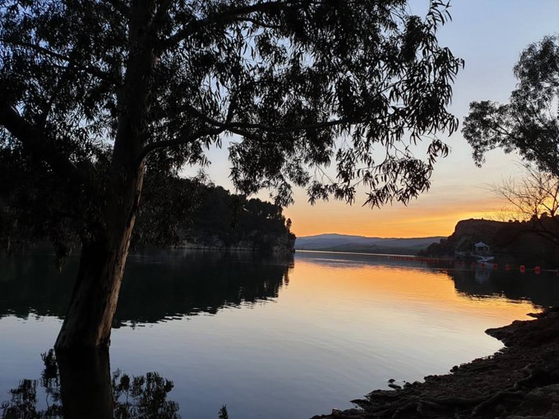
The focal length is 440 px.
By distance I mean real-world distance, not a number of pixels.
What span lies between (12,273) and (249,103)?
30033 millimetres

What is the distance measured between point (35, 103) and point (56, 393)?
5.49m

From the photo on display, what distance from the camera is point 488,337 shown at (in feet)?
55.9

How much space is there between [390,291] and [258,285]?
10.5m

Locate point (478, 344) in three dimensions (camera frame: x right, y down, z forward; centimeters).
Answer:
(706, 480, 1550)

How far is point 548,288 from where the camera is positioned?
42281mm

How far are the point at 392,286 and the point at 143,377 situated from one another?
3365 centimetres

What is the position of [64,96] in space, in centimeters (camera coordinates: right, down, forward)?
(-462, -242, 938)

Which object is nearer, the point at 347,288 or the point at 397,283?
the point at 347,288

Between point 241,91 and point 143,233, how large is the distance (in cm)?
639

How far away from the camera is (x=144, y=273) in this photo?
3969cm

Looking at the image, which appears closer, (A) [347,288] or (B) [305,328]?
(B) [305,328]

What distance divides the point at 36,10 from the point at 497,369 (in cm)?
1316

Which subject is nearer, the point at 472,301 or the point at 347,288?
the point at 472,301

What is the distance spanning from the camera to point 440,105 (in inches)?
320

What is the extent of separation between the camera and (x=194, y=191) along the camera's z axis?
586 inches

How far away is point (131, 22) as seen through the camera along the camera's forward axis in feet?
34.1

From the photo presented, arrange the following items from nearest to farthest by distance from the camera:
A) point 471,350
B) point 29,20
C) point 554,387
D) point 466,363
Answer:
point 554,387
point 29,20
point 466,363
point 471,350

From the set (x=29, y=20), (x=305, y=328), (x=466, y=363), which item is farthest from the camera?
(x=305, y=328)

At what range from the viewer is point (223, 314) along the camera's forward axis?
19750 mm

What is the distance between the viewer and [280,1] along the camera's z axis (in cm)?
959

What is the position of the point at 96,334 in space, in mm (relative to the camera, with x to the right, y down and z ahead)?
(-4442, 3050, 10617)

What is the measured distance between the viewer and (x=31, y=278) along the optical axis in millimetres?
29359
